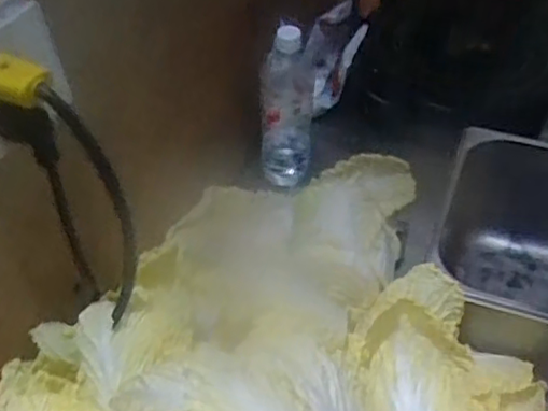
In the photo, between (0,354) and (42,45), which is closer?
(42,45)

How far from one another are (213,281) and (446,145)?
0.50 meters

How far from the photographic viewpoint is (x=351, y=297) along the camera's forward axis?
77.9 centimetres

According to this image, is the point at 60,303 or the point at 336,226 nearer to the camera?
the point at 60,303

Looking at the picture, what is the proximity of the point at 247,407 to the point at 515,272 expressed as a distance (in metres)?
0.50

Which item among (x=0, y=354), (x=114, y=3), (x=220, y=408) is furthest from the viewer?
(x=114, y=3)

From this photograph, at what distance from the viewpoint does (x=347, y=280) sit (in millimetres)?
775

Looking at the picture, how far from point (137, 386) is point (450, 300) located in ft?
0.99

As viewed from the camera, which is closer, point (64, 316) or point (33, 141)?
point (33, 141)

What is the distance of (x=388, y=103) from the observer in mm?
1005

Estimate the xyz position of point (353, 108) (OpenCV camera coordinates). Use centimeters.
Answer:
(11.7, -14.2, 102.5)

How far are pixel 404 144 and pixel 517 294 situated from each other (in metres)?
0.30

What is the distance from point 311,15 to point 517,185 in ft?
1.59

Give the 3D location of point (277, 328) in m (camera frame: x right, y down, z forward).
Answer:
(0.003, 0.118, 0.671)

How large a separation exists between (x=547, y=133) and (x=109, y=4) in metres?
0.63

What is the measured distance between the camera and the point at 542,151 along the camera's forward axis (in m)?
0.80

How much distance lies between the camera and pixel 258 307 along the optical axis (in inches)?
26.61

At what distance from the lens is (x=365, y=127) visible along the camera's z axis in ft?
3.42

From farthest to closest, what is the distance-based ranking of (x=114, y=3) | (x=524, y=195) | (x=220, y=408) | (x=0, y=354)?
1. (x=524, y=195)
2. (x=114, y=3)
3. (x=0, y=354)
4. (x=220, y=408)

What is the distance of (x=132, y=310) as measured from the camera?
0.64m

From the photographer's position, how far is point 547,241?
2.833 ft

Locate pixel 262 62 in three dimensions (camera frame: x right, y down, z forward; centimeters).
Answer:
(-1.4, -17.2, 84.9)

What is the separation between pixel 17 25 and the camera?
497mm
